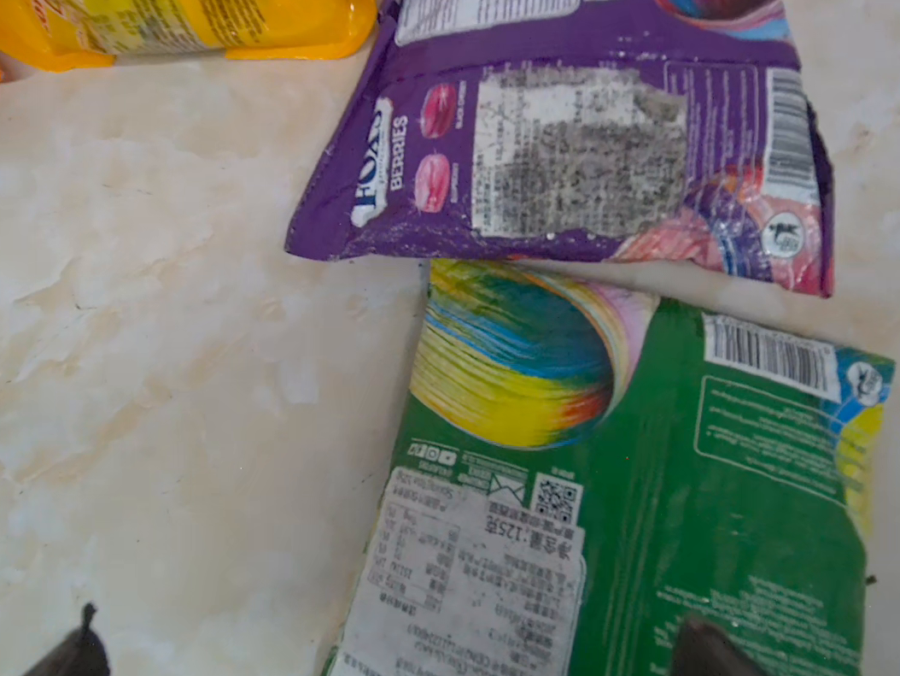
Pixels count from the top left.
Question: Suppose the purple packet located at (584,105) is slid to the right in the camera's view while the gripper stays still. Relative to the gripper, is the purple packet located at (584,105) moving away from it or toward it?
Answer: away from it

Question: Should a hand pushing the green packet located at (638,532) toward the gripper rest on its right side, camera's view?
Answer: yes

